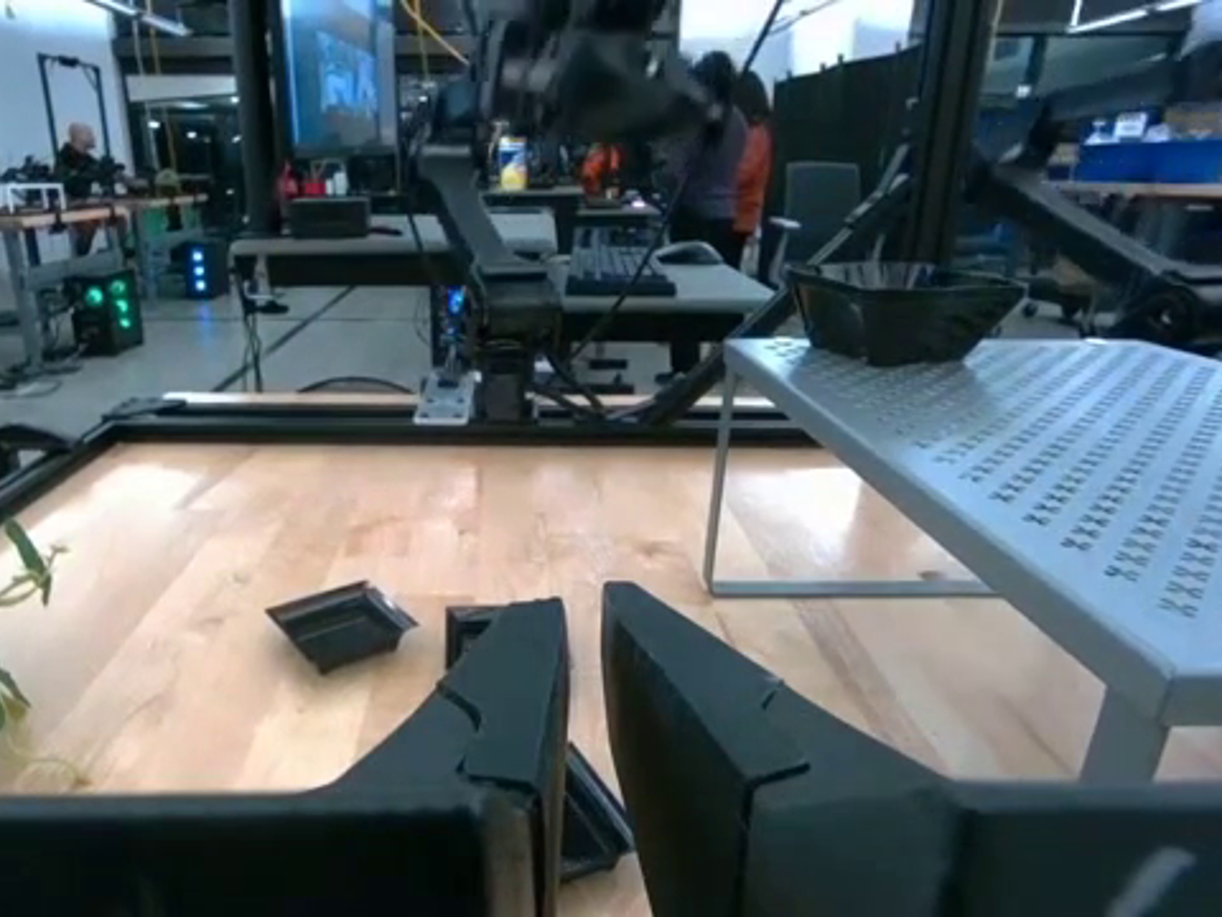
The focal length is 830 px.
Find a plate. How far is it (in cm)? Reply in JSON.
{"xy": [342, 620], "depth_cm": 45.5}
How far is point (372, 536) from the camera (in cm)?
59.1
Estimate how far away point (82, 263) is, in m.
4.792
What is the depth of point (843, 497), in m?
0.640
